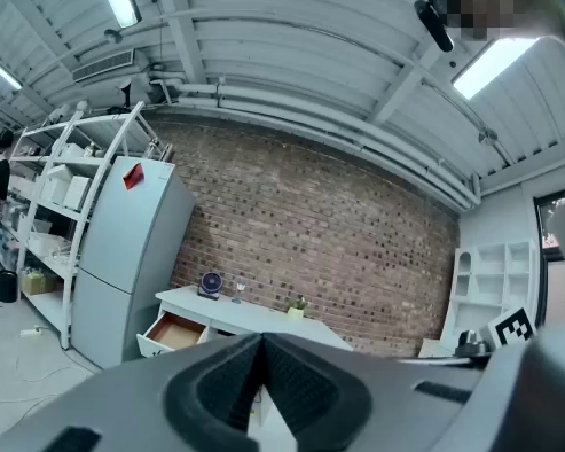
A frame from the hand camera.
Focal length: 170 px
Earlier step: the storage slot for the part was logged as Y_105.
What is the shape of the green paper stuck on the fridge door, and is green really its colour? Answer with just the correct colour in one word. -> Red
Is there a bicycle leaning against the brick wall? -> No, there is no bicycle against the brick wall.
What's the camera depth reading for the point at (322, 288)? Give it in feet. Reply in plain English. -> Somewhere near 5.0 ft.
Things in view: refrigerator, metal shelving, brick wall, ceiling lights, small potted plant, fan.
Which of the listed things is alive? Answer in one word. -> Plant
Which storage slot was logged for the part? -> Slot Y_105
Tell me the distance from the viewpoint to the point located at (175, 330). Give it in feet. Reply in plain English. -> The camera is 2.7 ft from the point located at (175, 330).
